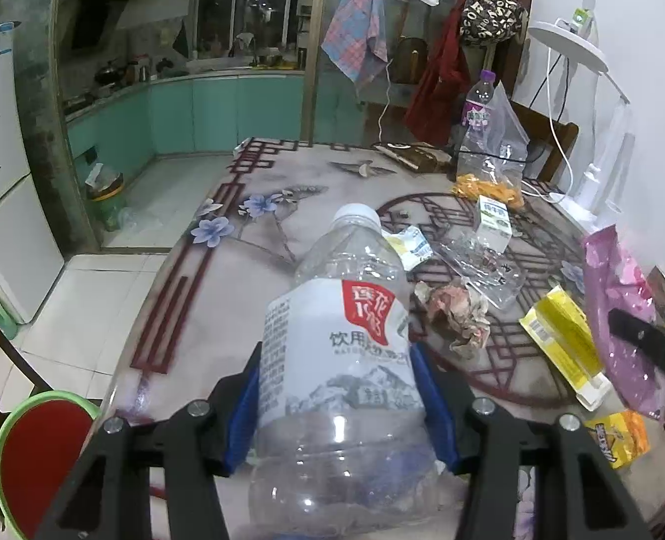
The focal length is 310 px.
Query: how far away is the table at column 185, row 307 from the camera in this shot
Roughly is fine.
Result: It's about 287 millimetres away.
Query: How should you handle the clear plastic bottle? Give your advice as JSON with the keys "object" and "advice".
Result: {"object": "clear plastic bottle", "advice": "Grip it gently around the middle, as the thin plastic can crumple if squeezed hard."}
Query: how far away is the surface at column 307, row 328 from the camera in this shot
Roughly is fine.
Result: Looks like 95 millimetres.
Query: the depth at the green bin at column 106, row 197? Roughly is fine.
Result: About 1408 millimetres from the camera.
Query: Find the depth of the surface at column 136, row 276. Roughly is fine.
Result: Looks like 1303 millimetres.
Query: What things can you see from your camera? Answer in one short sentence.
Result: I can see a clear plastic bottle, a table with wrappers and crumpled paper on it, a white lamp, hanging cloths and a kitchen behind.
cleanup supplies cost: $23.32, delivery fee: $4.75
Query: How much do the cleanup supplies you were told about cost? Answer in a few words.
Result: They cost $23.32.
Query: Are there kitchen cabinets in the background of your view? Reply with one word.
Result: Yes
